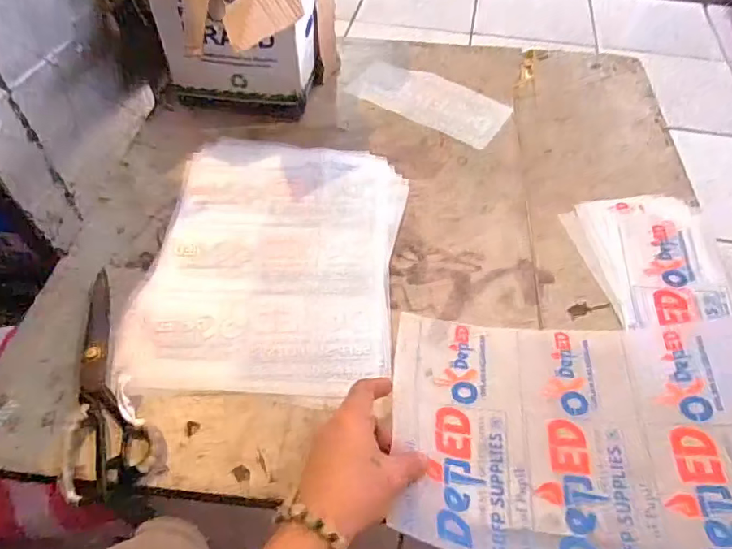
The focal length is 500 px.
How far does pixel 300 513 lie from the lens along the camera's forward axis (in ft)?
1.05

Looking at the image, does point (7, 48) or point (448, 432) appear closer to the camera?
point (448, 432)

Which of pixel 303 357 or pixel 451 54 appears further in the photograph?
pixel 451 54

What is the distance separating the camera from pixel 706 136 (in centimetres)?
134.3

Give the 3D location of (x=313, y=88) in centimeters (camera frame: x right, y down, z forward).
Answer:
(-8.2, -28.8, 77.6)

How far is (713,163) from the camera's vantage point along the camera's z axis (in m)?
1.29

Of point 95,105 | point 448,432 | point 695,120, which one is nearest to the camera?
point 448,432

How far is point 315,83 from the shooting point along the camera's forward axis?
0.77 m

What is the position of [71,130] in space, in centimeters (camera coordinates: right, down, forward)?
(-39.2, -19.2, 66.7)

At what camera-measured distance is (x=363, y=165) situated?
0.69m

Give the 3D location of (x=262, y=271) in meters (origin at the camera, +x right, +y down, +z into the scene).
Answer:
(-0.118, -0.003, 0.570)

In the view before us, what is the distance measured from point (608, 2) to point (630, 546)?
200.6cm

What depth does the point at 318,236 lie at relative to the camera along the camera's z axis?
603 millimetres

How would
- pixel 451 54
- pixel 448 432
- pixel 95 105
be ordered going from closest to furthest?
pixel 448 432
pixel 95 105
pixel 451 54

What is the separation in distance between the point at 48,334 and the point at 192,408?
0.18 m

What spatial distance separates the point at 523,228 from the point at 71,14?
627mm

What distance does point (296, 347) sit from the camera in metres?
0.51

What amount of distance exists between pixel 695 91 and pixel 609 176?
1118 mm

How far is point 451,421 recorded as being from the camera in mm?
470

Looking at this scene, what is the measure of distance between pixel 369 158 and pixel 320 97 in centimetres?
15.9

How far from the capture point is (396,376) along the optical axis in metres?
0.49

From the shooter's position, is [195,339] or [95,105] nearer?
[195,339]

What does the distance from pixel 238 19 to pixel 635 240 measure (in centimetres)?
52.8
